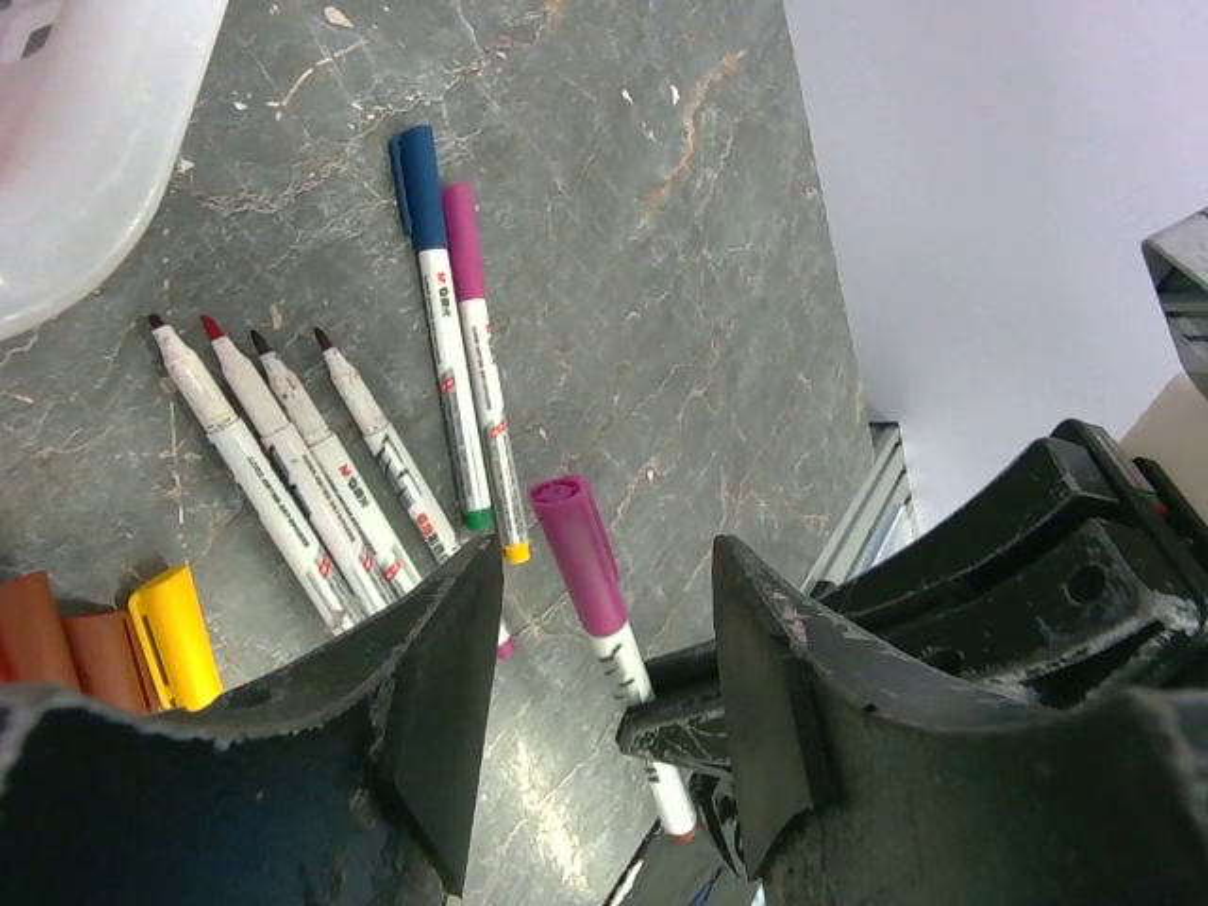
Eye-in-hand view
(1) I'd like to know the distance between the white perforated plastic basket near (99,74) and the yellow cap near (165,608).
Options: 6.3 cm | 13.2 cm | 3.0 cm
Solution: 13.2 cm
(2) Farther one, the white perforated plastic basket or the stubby purple plastic pen cap near (563,501)?
Options: the stubby purple plastic pen cap | the white perforated plastic basket
Solution: the stubby purple plastic pen cap
